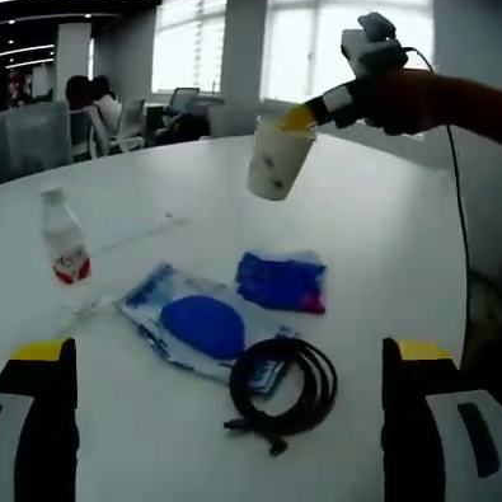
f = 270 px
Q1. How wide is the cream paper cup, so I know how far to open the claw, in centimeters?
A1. About 5.9cm.

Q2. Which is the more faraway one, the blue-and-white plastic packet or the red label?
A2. The blue-and-white plastic packet.

